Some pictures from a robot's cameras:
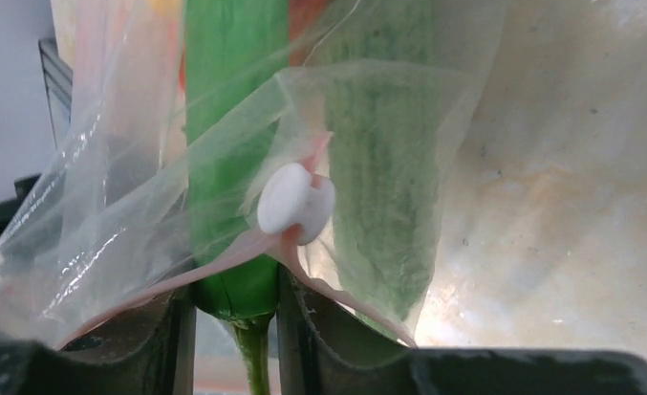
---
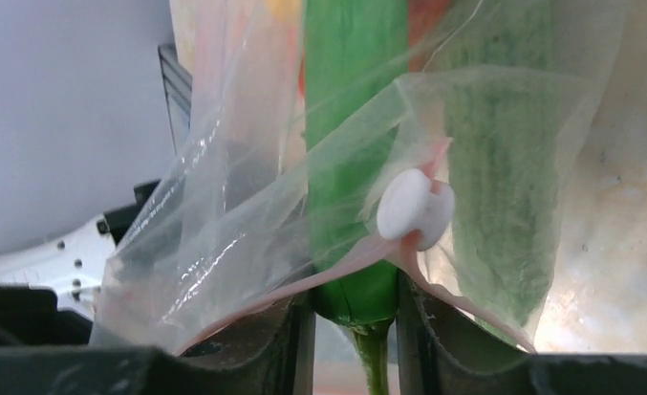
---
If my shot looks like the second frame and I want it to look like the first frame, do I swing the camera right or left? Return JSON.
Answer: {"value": "right"}
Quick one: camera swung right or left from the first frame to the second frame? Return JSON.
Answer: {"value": "left"}
